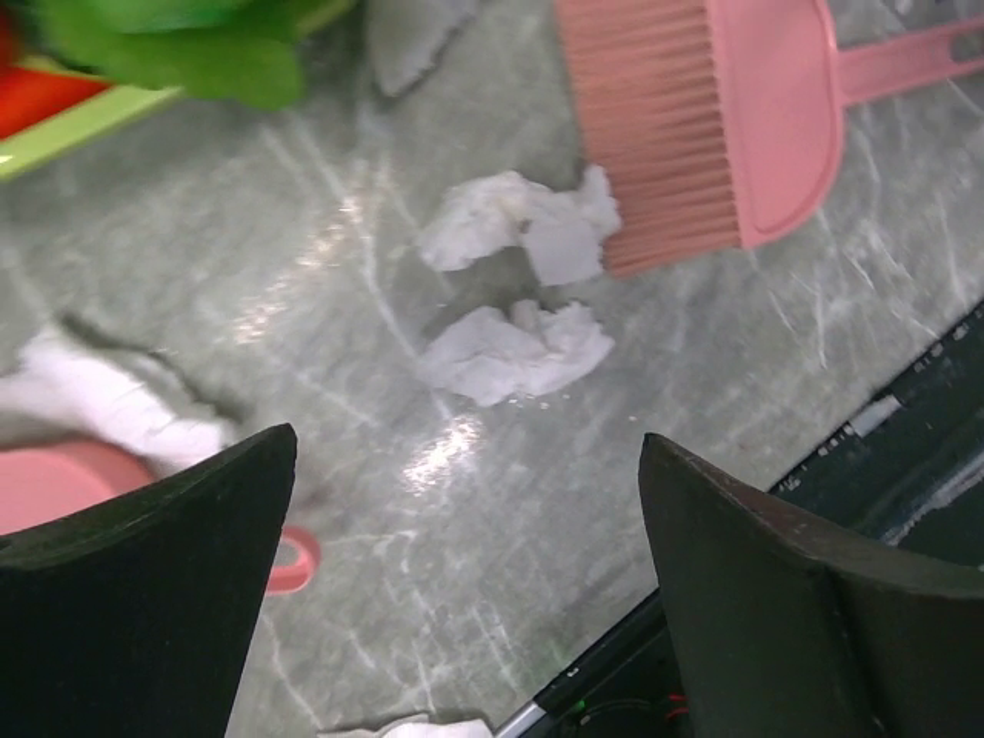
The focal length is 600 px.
For an arm entering from the left edge of the camera's view, which of the pink brush at (712, 100) or the pink dustpan at (49, 483) is first in line?
The pink dustpan
Hit the pink brush at (712, 100) from its left side, as seen in the image: would it move toward the picture's middle?
No
